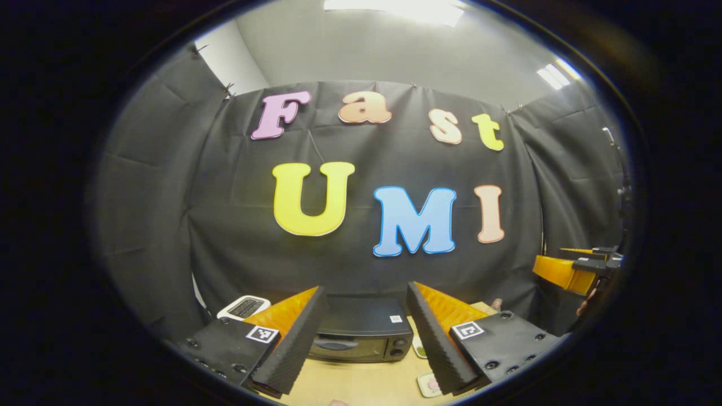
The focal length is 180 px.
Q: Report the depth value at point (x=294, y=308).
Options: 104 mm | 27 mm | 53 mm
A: 104 mm
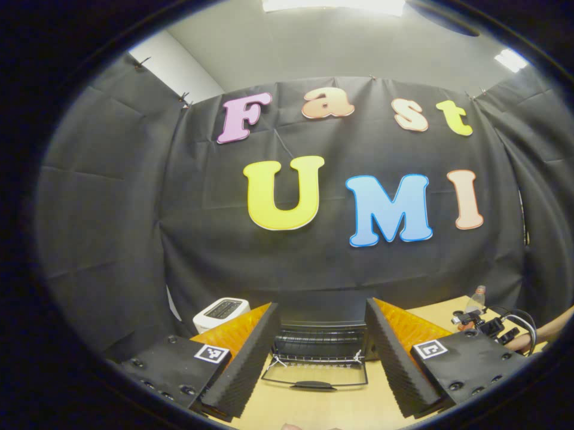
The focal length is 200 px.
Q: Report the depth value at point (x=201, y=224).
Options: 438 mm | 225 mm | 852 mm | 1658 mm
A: 852 mm
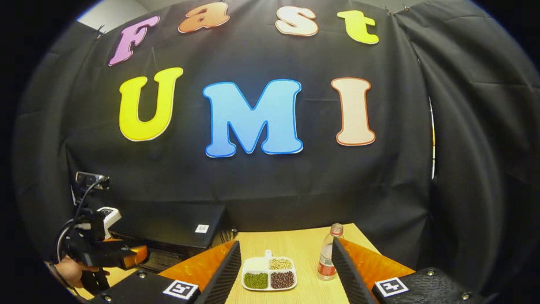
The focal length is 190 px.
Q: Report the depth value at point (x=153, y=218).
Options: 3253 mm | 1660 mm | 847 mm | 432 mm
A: 432 mm
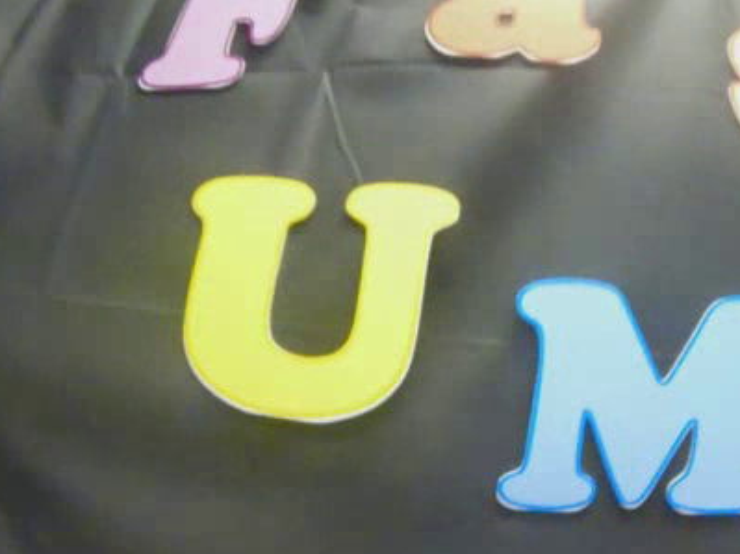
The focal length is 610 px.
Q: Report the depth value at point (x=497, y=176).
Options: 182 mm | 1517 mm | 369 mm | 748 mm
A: 748 mm
